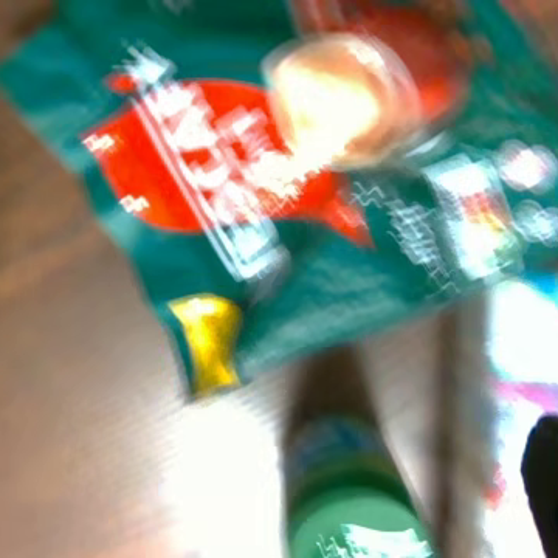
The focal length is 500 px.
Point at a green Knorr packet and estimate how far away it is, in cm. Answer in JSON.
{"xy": [338, 157], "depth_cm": 20.6}
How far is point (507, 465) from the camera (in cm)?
23.9
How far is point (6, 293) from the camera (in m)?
0.29
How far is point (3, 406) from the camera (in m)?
0.30
